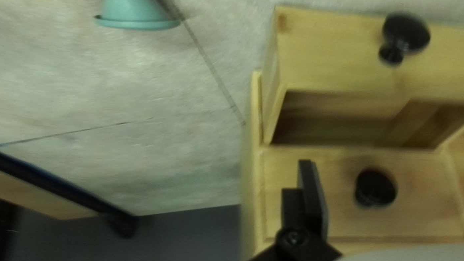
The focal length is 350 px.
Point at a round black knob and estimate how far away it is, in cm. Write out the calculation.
Position in the image: (376, 193)
Edge pixels: (356, 187), (395, 187)
Size in pixels = 395 - 356 = 39 px
Physical size ≈ 3.0 cm
Distance from the camera = focal length × physical size / size in pixels = 350 × 3.0 / 39 = 26.9 cm
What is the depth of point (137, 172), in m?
0.516
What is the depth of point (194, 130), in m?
0.413
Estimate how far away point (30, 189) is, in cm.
56.2
